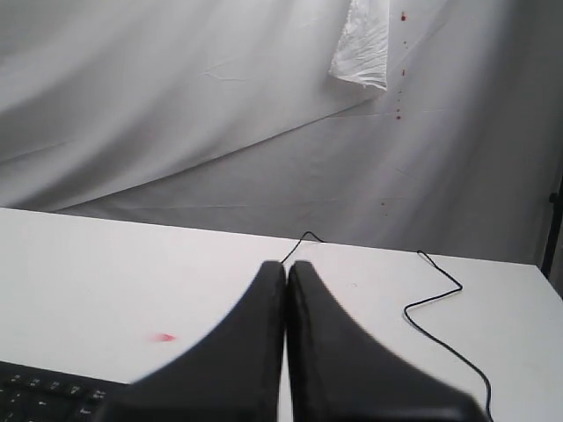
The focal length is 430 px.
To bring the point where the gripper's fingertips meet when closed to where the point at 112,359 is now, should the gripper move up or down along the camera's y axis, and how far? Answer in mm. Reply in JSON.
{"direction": "down", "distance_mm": 130}

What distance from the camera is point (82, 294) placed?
541 mm

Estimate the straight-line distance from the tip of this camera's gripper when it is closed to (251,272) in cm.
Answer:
49.7

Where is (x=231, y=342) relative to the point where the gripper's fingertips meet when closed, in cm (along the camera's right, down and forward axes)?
(-1.0, -0.9, -4.7)

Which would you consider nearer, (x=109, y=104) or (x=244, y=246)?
(x=244, y=246)

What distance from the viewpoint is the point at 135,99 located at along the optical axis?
122.0 centimetres

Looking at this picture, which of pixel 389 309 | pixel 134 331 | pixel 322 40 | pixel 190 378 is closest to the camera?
pixel 190 378

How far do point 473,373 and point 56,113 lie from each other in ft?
4.061

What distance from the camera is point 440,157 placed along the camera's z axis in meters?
1.218

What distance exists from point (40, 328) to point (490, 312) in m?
0.523

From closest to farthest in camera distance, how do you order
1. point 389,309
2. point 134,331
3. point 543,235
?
point 134,331
point 389,309
point 543,235

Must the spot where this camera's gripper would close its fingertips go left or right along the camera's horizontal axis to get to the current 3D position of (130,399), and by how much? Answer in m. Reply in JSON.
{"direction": "left", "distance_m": 0.020}

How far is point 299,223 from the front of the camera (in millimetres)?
1320

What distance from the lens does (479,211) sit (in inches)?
48.96

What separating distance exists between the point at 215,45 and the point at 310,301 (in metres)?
1.163

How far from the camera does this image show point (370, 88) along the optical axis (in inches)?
46.31

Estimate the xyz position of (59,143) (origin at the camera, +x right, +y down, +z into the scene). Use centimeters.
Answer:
(-65.5, -14.9, 129.3)

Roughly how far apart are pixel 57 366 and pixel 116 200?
986 mm

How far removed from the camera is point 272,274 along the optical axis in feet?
0.343

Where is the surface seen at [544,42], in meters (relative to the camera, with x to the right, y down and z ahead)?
(0.665, -0.382, 1.102)

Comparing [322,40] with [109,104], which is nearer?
[322,40]

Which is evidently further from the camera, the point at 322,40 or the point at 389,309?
the point at 322,40

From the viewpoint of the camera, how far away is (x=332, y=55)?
1152mm

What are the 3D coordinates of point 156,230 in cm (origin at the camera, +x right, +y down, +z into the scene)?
(-21.2, 6.3, 73.9)

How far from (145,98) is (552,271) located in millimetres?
1193

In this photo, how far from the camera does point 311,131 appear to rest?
123.2 cm

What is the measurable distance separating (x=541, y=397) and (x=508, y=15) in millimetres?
994
